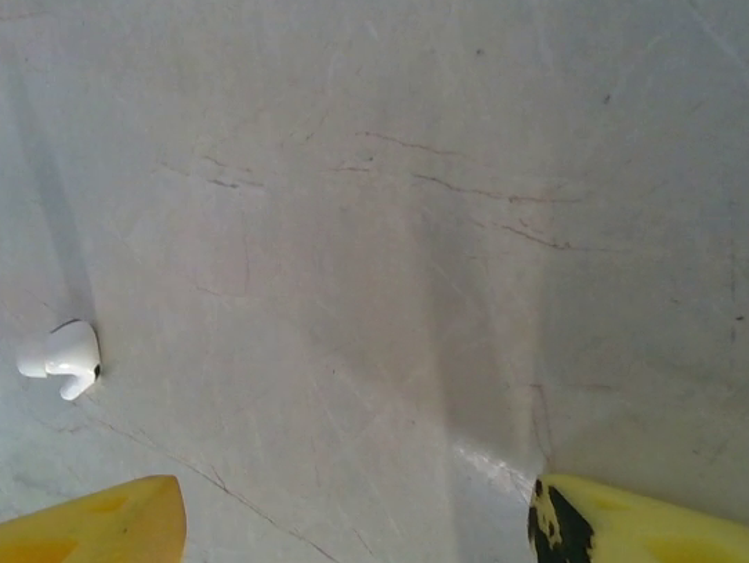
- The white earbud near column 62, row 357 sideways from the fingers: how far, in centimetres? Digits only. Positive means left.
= 8.7
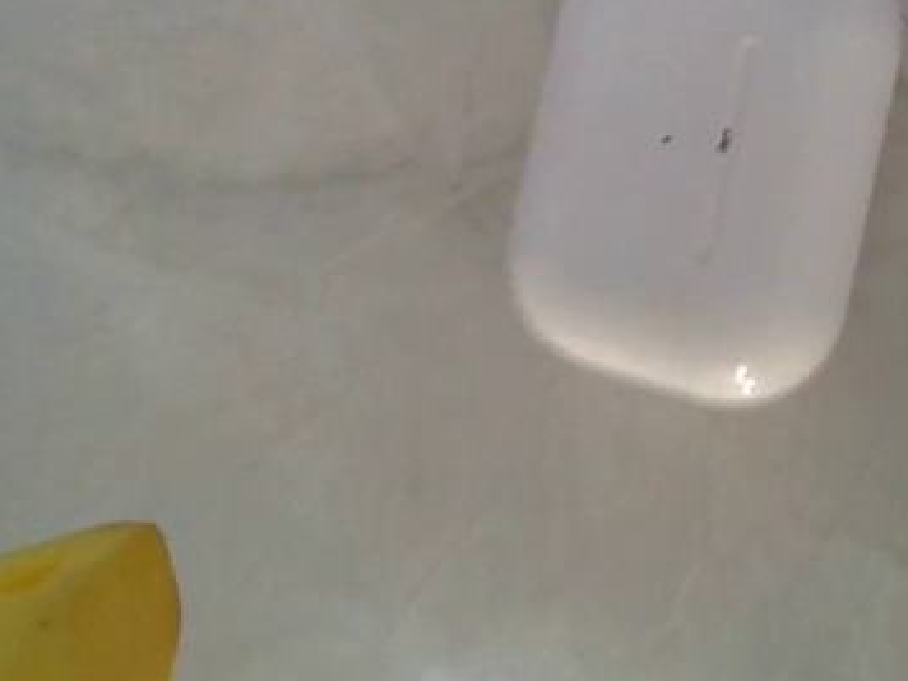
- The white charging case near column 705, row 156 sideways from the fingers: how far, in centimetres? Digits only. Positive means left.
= -1.7
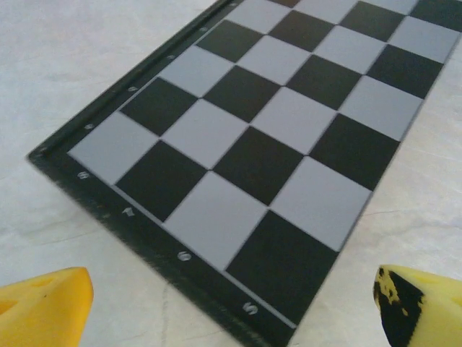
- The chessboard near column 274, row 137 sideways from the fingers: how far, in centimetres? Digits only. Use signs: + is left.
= -2.6
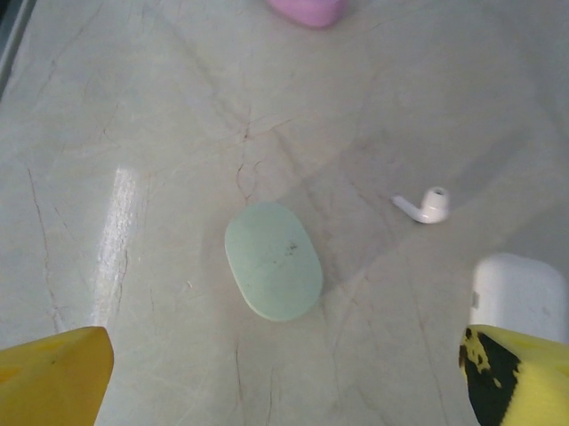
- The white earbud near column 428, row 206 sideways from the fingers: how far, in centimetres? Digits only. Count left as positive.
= -8.1
